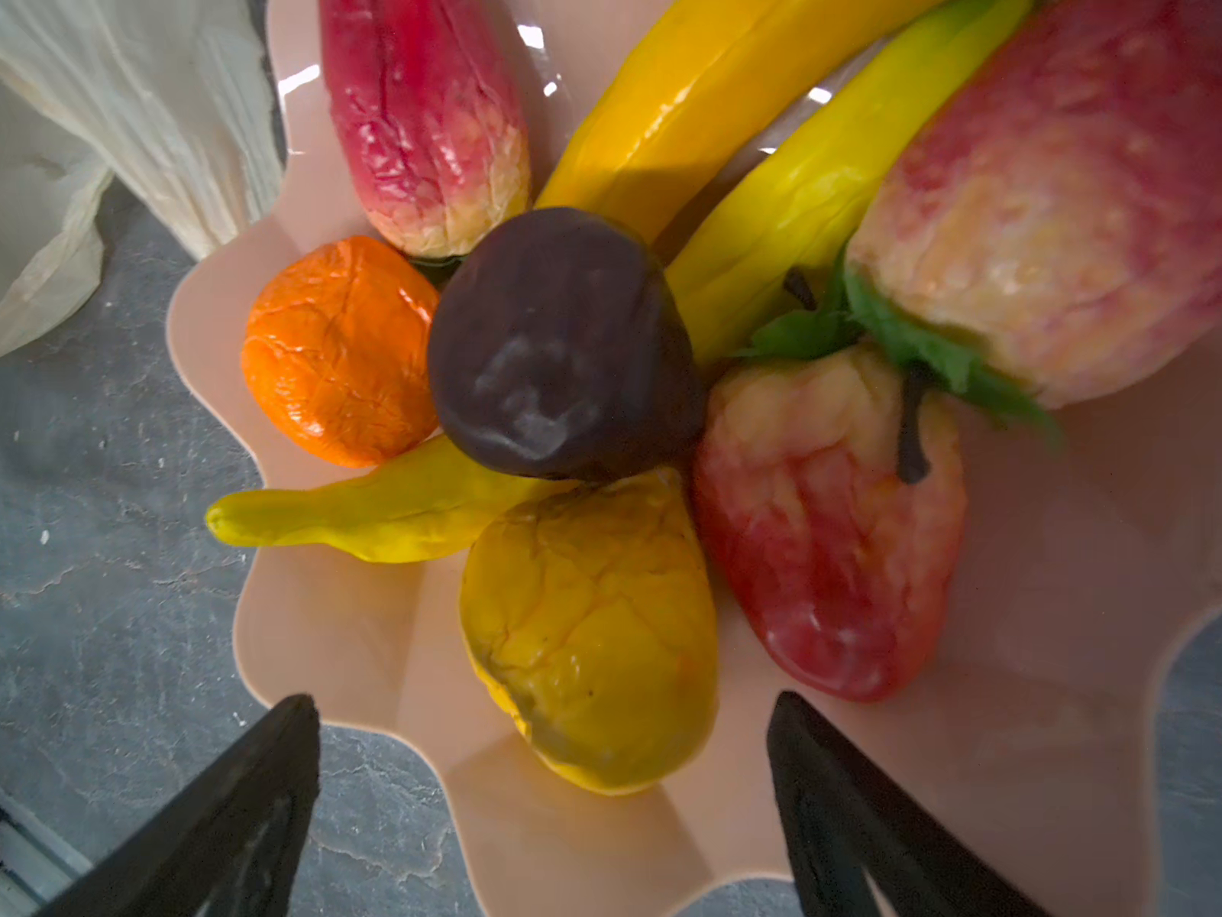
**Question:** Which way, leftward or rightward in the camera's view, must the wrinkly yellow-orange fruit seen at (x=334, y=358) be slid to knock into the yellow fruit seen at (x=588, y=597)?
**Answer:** rightward

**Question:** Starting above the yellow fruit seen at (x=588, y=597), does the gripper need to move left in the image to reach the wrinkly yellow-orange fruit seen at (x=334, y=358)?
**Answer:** yes

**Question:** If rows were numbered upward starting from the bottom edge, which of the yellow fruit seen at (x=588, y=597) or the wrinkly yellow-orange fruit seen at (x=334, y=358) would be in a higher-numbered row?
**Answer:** the wrinkly yellow-orange fruit

